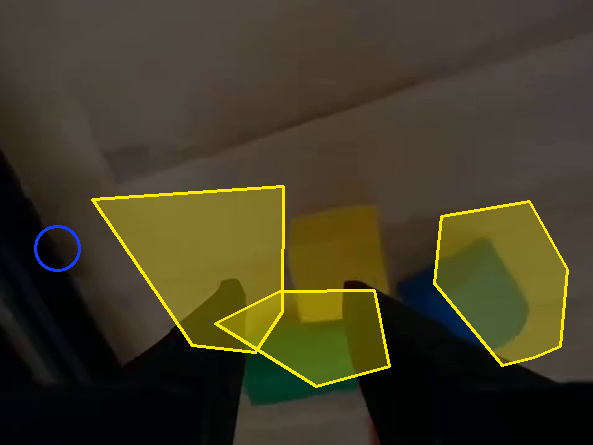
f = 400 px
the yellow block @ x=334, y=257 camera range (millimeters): 131
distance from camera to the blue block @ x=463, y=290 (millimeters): 138
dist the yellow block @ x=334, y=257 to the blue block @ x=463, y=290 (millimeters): 46
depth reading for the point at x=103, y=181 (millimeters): 160
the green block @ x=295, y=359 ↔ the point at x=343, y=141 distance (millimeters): 81
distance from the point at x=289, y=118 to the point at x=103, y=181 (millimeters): 82
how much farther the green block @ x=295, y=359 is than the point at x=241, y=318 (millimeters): 58
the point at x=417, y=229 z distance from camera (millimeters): 158
